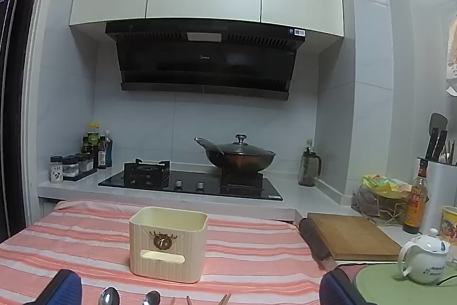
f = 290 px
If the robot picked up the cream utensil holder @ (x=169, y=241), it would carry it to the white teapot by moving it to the right in the frame.
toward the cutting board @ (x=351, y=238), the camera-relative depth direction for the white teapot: farther
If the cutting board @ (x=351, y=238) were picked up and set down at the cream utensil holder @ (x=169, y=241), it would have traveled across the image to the left.
